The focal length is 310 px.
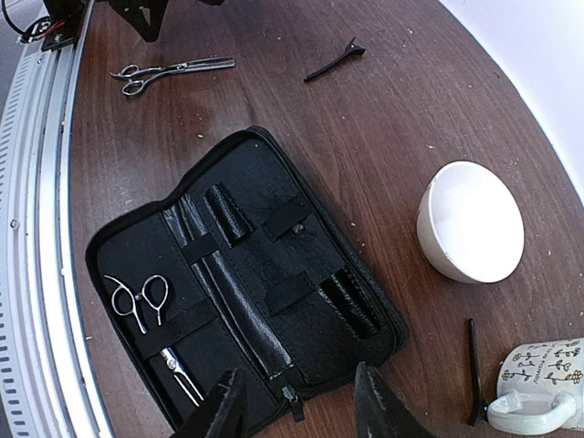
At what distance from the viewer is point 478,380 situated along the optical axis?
243 mm

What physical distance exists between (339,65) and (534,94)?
1.268 feet

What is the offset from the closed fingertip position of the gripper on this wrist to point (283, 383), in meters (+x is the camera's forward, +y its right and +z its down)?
(0.131, -0.012, 0.079)

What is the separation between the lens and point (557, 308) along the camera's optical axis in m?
0.29

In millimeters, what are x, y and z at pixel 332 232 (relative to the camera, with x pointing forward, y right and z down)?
(225, 26, 11)

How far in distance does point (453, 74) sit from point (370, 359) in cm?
44.0

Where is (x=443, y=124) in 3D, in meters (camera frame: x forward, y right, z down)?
(0.366, 0.195, -0.122)

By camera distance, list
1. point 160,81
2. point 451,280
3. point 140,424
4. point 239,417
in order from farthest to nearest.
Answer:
point 160,81 → point 451,280 → point 140,424 → point 239,417

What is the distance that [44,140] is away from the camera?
0.28 metres

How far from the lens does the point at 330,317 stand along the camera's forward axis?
22.1 cm

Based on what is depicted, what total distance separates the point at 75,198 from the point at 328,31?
1.330 ft

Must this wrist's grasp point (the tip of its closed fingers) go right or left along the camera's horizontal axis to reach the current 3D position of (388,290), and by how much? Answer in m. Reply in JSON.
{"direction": "right", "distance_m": 0.084}

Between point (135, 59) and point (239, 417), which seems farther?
point (135, 59)

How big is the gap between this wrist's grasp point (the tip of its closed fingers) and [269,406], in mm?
163

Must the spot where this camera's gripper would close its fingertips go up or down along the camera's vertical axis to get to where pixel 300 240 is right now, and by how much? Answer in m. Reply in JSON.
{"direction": "up", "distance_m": 0.037}

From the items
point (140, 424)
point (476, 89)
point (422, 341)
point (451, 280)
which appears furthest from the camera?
point (476, 89)

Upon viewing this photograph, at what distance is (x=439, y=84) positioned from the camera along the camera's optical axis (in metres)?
0.40

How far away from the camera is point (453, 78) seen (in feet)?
1.35

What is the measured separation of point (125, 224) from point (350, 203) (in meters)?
0.22

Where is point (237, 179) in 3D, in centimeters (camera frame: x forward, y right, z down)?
(25.7, -4.9, -3.2)

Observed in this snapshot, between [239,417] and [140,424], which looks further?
[140,424]

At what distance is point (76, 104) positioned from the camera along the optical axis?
0.31 metres

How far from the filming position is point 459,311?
27.6 cm

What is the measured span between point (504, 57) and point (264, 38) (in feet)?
1.53

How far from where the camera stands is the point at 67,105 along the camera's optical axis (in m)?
0.31

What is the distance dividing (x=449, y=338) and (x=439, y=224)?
0.12m
